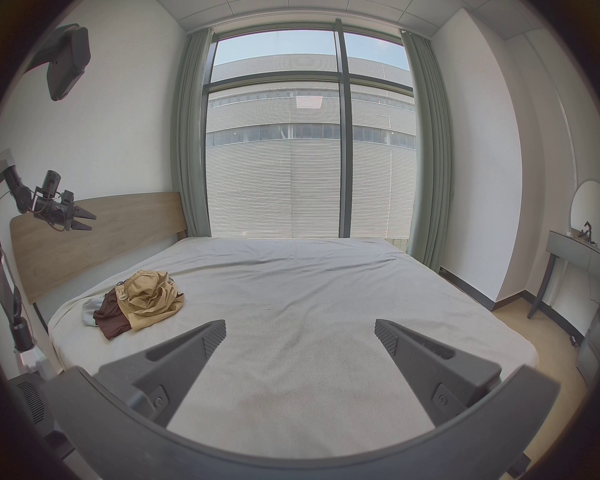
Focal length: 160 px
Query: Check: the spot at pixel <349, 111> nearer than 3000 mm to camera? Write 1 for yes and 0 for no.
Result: 1
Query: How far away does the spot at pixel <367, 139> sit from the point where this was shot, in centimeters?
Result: Roughly 130.5 cm from the viewpoint.
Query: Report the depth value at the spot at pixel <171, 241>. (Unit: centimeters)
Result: Close to 128.5 cm.
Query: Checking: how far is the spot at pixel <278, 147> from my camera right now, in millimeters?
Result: I'd estimate 1423 mm.
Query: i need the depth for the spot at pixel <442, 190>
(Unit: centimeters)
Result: Depth: 122.4 cm.
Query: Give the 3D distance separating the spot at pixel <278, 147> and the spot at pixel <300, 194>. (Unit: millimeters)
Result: Straight line: 509 mm.
